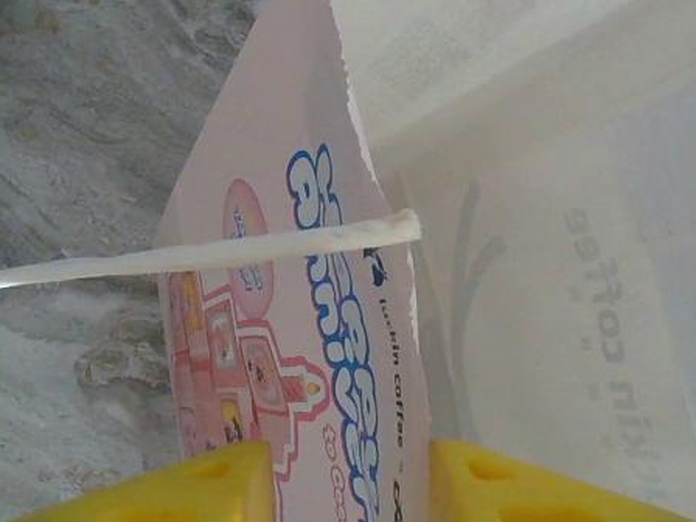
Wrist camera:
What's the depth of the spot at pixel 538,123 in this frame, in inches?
Measured from the camera, the spot at pixel 538,123 is 7.5 inches away.

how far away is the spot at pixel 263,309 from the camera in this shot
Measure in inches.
The spot at pixel 263,309 lies at roughly 5.5 inches from the camera.

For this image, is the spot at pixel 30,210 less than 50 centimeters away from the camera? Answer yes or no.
yes

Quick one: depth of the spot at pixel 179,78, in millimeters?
The z-distance from the camera to the spot at pixel 179,78 is 395 millimeters.

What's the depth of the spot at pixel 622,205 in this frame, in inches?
The spot at pixel 622,205 has a depth from the camera of 7.1 inches.

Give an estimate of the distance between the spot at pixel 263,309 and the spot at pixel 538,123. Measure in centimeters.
The spot at pixel 538,123 lies at a distance from the spot at pixel 263,309 of about 10.9 centimeters.

